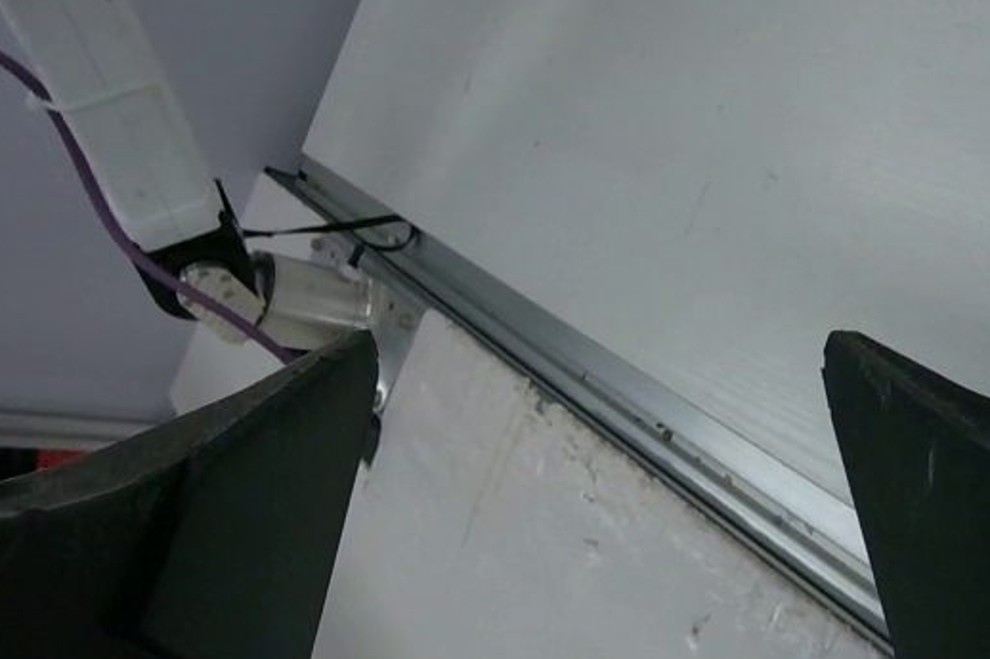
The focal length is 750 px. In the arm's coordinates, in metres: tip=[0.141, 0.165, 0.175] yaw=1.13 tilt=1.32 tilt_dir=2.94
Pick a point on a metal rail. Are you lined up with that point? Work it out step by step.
Metal rail: pixel (618, 390)
Where the gripper would land, going straight down: (948, 432)
Error right in the picture ≈ -0.164 m
Error up in the picture ≈ 0.038 m
Picture right, in the arm's axes = (cos(yaw), sin(yaw)) = (cos(1.13), sin(1.13)) = (0.427, 0.904)
Picture up, in the arm's axes = (-sin(yaw), cos(yaw)) = (-0.904, 0.427)
Move = error right × picture right + error up × picture up = -0.164 × (0.427, 0.904) + 0.038 × (-0.904, 0.427) = (-0.104, -0.132) m
Goal = tip + move = (0.141, 0.165) + (-0.104, -0.132) = (0.037, 0.033) m
Length of the move = √((-0.104)² + (-0.132)²) = 0.168 m
Lined up (within 0.02 m)? 0.168 ≥ 0.02, so no
